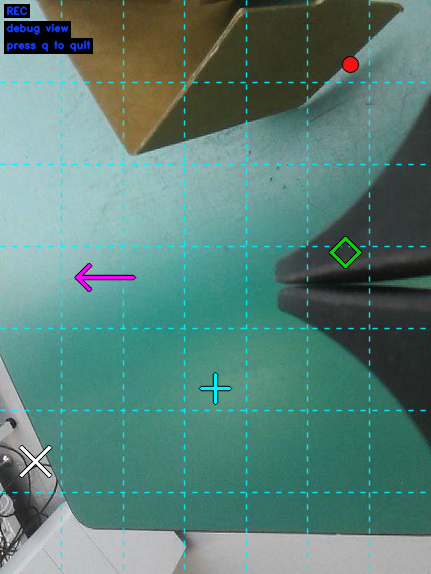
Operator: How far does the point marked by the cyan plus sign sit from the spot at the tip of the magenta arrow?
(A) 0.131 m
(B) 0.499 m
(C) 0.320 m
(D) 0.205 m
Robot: (D)
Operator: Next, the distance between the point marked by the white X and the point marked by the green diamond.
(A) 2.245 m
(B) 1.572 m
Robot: (A)
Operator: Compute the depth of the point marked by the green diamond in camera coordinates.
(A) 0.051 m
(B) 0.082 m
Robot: (B)
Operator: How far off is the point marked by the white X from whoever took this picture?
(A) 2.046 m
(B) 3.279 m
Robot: (A)
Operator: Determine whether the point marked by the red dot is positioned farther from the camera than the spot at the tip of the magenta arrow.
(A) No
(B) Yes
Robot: (A)
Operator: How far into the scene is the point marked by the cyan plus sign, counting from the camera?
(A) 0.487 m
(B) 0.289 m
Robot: (A)
